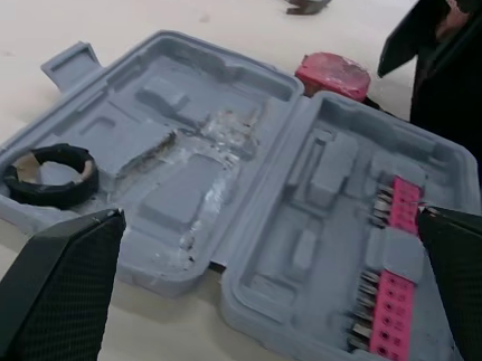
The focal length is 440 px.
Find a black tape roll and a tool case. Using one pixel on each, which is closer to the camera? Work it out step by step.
Black tape roll: pixel (21, 174), depth ~ 21.7 cm
Tool case: pixel (263, 180), depth ~ 24.5 cm
Depths: 21.7 < 24.5
Closer: black tape roll
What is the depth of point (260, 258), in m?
0.212
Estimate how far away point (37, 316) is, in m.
0.061
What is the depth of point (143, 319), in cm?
19.0
